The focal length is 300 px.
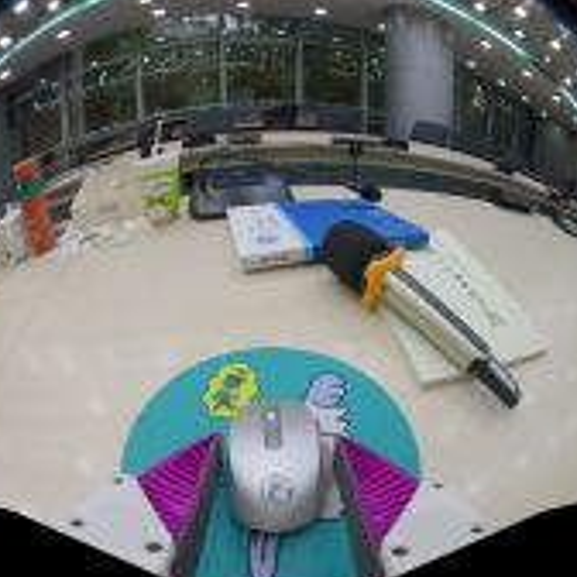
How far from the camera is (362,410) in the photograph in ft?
0.714

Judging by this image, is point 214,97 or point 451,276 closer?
point 451,276

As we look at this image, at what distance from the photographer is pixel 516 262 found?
1.537ft

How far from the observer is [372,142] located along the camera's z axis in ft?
5.246

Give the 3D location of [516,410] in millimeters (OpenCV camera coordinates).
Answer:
(224, 108, 207)

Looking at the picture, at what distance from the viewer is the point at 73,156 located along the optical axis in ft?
12.063

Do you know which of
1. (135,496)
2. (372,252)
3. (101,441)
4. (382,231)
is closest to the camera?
(135,496)

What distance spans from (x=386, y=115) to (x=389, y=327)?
4.298 m

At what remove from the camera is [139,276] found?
0.388 metres

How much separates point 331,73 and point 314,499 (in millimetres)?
5933

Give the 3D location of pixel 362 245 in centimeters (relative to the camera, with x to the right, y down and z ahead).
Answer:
(7.8, -4.7, 31.0)

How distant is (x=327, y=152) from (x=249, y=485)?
1.757 m

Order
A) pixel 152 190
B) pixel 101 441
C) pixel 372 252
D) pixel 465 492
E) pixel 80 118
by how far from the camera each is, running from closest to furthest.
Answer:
pixel 465 492 < pixel 101 441 < pixel 372 252 < pixel 152 190 < pixel 80 118

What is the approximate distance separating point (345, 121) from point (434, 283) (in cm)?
319.9

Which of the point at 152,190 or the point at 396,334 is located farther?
the point at 152,190

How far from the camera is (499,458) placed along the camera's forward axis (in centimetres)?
16.9

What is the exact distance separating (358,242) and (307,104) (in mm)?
5266

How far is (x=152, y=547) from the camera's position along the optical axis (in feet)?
0.181

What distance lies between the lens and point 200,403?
22.2 cm

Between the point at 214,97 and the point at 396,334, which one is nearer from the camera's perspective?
the point at 396,334

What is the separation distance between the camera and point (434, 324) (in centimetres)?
25.3

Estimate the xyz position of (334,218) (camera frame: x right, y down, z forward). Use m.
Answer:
(0.077, -0.118, 0.486)

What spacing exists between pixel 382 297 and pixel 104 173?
2.348 ft
